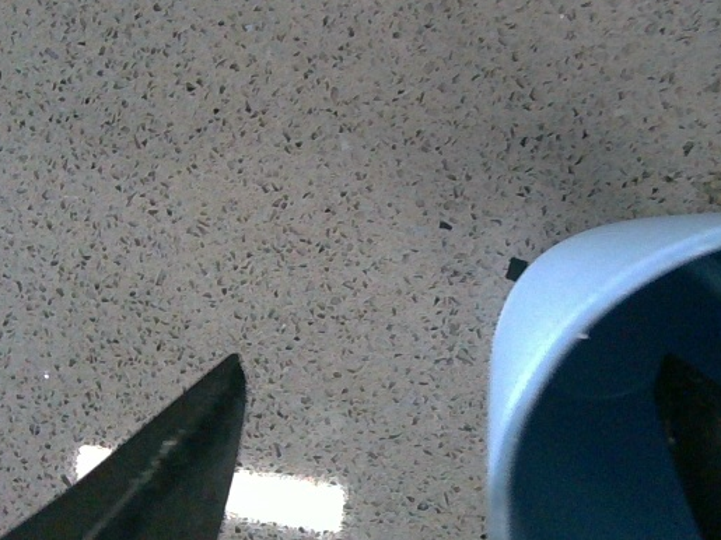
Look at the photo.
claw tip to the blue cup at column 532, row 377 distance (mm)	37
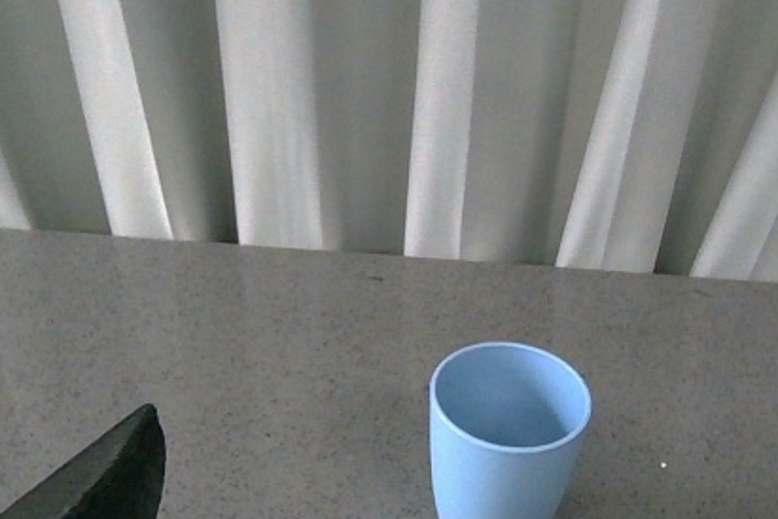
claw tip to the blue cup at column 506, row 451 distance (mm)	243
